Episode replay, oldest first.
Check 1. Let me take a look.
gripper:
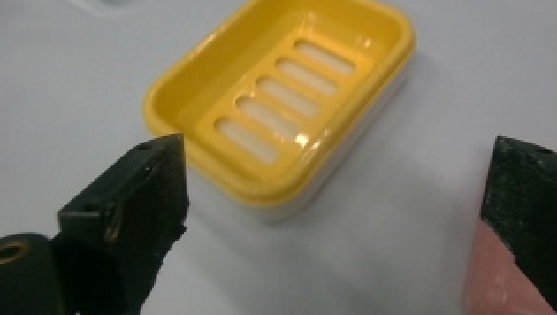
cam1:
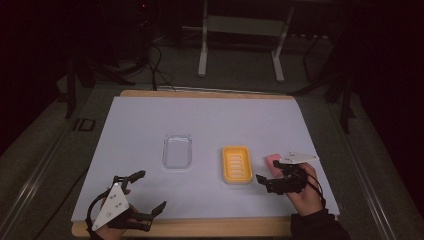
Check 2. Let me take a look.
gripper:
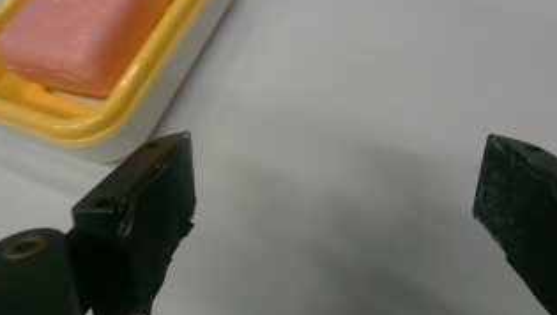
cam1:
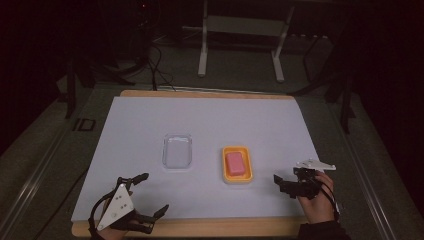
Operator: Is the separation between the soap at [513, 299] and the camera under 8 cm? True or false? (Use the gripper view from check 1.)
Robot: false
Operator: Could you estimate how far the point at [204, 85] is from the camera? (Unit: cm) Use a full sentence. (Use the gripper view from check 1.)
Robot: The point at [204, 85] lies at roughly 21.1 cm from the camera.
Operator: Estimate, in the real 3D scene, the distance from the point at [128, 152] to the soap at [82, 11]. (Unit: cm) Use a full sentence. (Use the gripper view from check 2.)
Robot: Measured in 3D, the distance from the point at [128, 152] to the soap at [82, 11] is 6.7 cm.
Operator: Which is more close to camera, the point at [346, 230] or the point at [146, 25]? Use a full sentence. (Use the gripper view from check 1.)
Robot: Of the two, the point at [346, 230] and the point at [146, 25], the one nearest the camera is the point at [346, 230].
